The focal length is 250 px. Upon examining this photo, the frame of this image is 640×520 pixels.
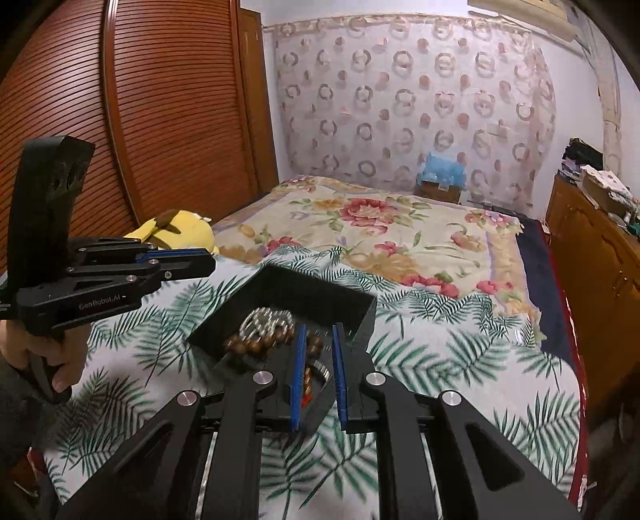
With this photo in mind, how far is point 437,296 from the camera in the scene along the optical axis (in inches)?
24.05

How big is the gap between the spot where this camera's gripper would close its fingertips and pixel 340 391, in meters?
0.054

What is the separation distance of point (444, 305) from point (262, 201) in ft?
3.222

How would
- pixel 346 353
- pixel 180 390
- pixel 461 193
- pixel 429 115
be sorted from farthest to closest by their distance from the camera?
1. pixel 461 193
2. pixel 429 115
3. pixel 180 390
4. pixel 346 353

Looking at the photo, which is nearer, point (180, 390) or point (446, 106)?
point (180, 390)

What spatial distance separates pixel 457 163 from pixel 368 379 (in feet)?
6.499

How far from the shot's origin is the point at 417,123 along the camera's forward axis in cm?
152.1

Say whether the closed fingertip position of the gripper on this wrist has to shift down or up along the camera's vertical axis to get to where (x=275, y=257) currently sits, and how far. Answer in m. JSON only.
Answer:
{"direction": "up", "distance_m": 0.081}

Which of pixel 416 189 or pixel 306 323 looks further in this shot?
pixel 416 189

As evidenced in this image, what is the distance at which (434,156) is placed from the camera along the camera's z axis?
1620mm

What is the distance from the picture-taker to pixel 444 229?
3.127ft

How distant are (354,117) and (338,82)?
342 millimetres

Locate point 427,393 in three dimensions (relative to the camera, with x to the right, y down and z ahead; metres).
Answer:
(0.098, 0.111, 0.187)

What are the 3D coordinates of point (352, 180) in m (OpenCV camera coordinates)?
(0.289, -0.780, 2.036)

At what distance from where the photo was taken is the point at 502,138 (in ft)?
4.032

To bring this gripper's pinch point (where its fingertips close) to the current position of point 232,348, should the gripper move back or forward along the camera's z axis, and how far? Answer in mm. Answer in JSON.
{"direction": "forward", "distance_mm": 80}

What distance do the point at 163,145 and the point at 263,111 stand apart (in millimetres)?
1370

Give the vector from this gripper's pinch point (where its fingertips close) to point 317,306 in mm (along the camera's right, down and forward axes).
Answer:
(-2, 1, 124)

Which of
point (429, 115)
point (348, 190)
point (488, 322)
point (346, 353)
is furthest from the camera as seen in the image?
point (429, 115)

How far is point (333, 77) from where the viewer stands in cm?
153.5

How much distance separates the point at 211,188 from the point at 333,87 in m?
1.364

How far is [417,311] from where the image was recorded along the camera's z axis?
1.895 ft

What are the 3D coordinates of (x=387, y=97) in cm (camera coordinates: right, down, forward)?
(51.7, -131.0, 148.6)

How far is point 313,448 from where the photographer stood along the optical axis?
162mm

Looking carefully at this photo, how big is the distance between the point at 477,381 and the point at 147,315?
0.423 m

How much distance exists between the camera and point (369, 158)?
185.6cm

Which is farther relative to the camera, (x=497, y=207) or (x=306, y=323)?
(x=497, y=207)
